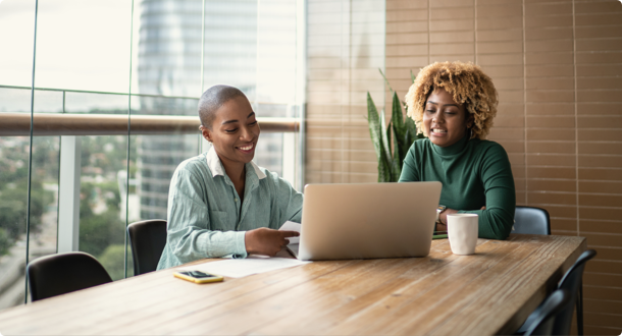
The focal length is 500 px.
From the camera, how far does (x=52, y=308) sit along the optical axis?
3.34ft

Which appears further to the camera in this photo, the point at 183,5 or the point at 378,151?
the point at 378,151

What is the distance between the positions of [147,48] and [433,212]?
1.58m

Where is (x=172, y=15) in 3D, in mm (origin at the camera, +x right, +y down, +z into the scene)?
(-681, -752, 2482)

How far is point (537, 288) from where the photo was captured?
1.19 m

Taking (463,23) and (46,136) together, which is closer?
(46,136)

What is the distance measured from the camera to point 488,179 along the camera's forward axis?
210 cm

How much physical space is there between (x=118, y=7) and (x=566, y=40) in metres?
2.75

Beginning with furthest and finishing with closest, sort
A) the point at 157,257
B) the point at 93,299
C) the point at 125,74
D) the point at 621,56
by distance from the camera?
the point at 621,56, the point at 125,74, the point at 157,257, the point at 93,299

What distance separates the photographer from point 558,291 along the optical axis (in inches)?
37.9

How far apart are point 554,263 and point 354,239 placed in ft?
1.94

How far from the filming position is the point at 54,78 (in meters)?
2.02

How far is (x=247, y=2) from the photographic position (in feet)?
10.0

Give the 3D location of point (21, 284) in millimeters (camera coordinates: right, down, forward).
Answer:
(-1097, 443, 1910)

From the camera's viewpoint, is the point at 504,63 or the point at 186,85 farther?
the point at 504,63

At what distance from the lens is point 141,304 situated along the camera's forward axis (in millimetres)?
1047

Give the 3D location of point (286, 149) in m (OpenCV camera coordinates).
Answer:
(-0.19, -0.14, 3.78)

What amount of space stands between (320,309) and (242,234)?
51 centimetres

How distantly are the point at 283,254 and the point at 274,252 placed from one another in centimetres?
9

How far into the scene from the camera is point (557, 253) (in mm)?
1618

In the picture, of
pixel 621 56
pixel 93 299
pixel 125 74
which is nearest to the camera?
pixel 93 299

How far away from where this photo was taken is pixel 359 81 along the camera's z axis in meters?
3.70

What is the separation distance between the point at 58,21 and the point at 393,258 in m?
1.59
